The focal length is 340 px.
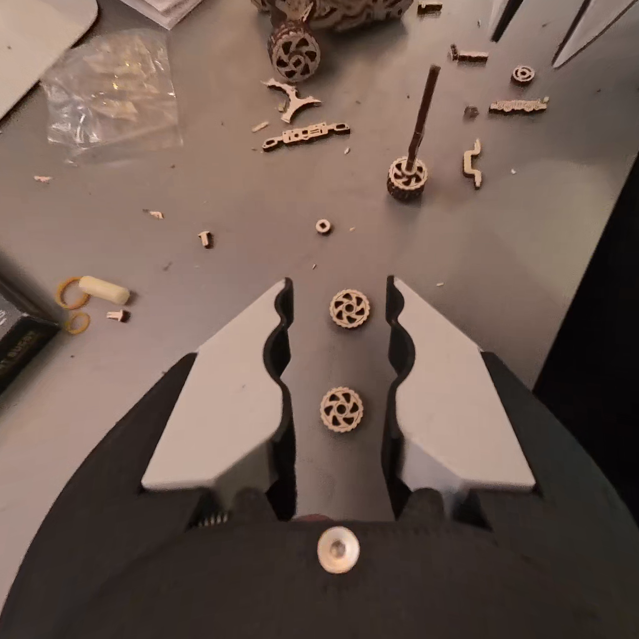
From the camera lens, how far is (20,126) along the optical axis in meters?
0.253

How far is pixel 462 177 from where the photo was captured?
0.637 ft

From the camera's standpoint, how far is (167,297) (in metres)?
0.201

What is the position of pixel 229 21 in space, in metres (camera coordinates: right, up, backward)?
(-0.067, 0.225, -0.255)

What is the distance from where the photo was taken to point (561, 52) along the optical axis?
0.135m

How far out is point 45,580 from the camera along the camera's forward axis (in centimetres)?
5.2

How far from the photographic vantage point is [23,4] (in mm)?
284

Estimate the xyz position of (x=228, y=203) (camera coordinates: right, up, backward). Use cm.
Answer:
(-5.6, 7.2, -21.2)

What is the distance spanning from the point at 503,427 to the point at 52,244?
26.5 centimetres

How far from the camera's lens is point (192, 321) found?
0.638 ft

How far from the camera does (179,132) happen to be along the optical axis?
0.232 m

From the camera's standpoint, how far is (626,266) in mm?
220

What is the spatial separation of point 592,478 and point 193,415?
80mm

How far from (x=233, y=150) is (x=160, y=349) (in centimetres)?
13.5

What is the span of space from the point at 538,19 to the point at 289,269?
0.241m

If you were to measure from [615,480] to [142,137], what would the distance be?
37.7 cm

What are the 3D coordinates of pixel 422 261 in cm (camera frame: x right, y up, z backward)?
(5.8, 3.3, -18.4)

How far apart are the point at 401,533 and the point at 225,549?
2.6 cm
